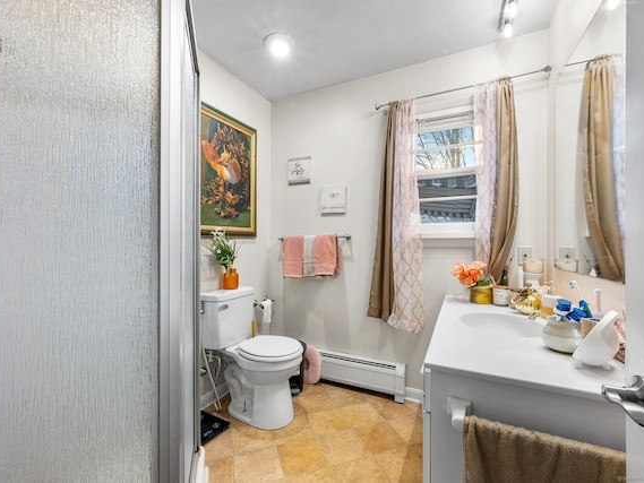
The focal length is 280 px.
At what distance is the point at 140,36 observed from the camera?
0.58 metres

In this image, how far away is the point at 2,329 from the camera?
32 centimetres

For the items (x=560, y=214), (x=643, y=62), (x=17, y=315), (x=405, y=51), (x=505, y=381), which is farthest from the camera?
(x=405, y=51)

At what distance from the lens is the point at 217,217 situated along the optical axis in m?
1.97

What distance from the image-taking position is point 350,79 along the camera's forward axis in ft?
7.20

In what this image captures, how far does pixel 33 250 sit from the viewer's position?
1.17 feet

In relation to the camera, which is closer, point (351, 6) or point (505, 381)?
point (505, 381)

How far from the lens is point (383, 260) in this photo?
6.73ft

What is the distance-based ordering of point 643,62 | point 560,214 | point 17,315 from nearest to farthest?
point 17,315 < point 643,62 < point 560,214

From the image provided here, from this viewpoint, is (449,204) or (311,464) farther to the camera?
(449,204)

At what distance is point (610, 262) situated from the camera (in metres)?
0.99

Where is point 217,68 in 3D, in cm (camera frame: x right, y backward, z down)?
(-74, -198, -123)

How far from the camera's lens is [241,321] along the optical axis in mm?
1900

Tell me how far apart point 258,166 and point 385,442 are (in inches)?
83.7

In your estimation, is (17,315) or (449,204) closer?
(17,315)

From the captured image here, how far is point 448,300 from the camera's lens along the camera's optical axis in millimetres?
1741

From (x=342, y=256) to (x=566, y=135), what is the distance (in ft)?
4.84

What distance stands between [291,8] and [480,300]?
6.33ft

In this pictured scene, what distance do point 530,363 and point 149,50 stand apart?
126cm

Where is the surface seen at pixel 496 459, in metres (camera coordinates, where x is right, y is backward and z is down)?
(0.42, -0.70, 0.53)

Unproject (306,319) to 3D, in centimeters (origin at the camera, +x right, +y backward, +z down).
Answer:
(-14, -236, 66)

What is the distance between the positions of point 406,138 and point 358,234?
765 mm

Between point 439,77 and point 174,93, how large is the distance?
1858 millimetres
